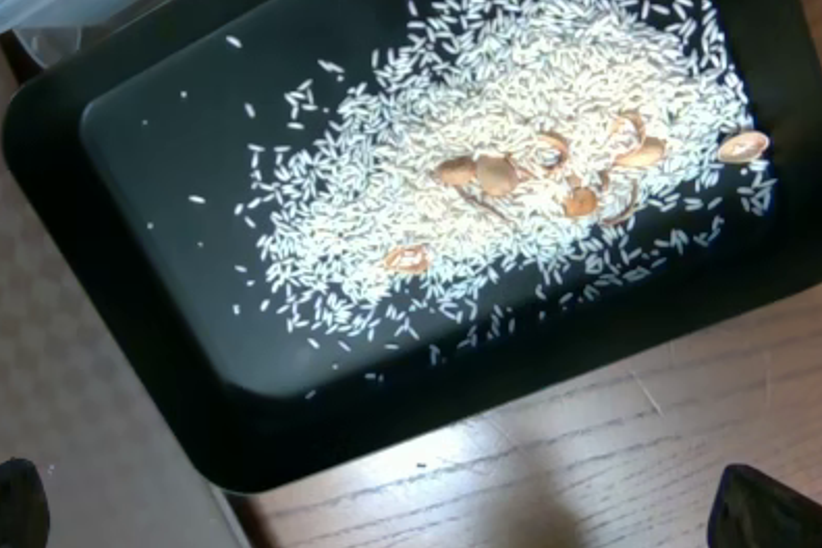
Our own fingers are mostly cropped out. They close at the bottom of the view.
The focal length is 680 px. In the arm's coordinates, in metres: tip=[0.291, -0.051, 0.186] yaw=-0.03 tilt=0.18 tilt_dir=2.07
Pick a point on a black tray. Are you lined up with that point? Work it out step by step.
Black tray: at (115, 146)
Going straight down, the gripper lands at: (413, 234)
Offset right in the image ≈ -0.127 m
Offset up in the image ≈ 0.034 m
Image right, in the arm's axes = (cos(yaw), sin(yaw)) = (cos(-0.03), sin(-0.03)) = (1.000, -0.030)
Image up, in the arm's axes = (-sin(yaw), cos(yaw)) = (0.030, 1.000)
Move = offset right × image right + offset up × image up = -0.127 × (1.000, -0.030) + 0.034 × (0.030, 1.000) = (-0.126, 0.038) m
Target = tip + move = (0.291, -0.051) + (-0.126, 0.038) = (0.165, -0.013) m
Distance to move = √((-0.126)² + 0.038²) = 0.132 m
Lined up (within 0.02 m)? 0.132 ≥ 0.02, so no
